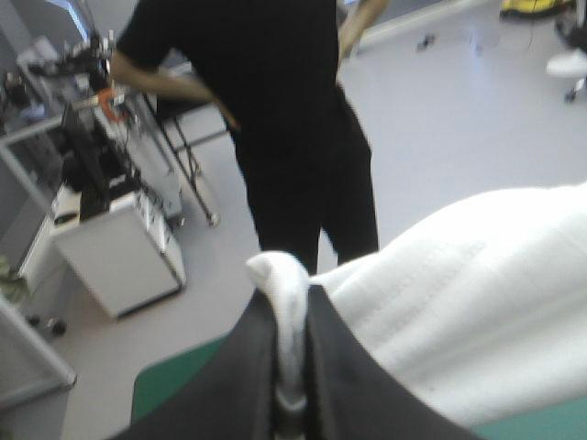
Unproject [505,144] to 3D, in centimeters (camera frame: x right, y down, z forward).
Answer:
(122.9, -30.3, 260.3)

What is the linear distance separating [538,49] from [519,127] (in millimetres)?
1337

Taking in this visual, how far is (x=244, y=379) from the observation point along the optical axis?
7.4 cm

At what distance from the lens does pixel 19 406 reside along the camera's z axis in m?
2.146

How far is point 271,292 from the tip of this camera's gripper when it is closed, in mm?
16

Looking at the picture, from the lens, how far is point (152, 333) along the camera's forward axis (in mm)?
2313

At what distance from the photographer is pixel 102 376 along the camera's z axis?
85.08 inches

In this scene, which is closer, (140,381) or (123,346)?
(140,381)

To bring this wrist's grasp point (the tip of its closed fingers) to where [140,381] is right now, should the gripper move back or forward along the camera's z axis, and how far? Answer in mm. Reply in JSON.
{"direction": "forward", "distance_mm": 732}

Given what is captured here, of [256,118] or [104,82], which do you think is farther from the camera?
[104,82]

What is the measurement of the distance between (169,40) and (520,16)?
4.320 m

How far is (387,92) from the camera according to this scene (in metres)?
3.897

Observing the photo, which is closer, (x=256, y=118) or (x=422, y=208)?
(x=256, y=118)

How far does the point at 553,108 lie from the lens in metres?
2.782

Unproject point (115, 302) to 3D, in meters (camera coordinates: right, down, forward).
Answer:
(-0.924, 0.560, 2.418)

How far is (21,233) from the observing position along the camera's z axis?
357.5 cm

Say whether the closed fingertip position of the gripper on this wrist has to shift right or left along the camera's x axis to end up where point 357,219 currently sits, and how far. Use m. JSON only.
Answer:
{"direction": "right", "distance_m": 0.206}

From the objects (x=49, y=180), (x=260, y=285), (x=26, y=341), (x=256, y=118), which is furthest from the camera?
(x=49, y=180)

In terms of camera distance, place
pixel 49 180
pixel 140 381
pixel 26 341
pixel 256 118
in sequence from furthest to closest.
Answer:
pixel 49 180
pixel 26 341
pixel 256 118
pixel 140 381

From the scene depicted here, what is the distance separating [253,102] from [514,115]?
2.374 meters

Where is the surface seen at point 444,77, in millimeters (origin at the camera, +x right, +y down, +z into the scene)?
(1276, -994, 3771)

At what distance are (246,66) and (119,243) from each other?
1.588 m

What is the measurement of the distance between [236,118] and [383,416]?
1.076m

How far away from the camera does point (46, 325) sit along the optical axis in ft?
8.471

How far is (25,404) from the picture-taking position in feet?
7.041

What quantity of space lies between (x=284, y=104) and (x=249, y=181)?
0.263 m

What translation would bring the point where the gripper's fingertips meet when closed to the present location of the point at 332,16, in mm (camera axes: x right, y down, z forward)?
(94, -437, 902)
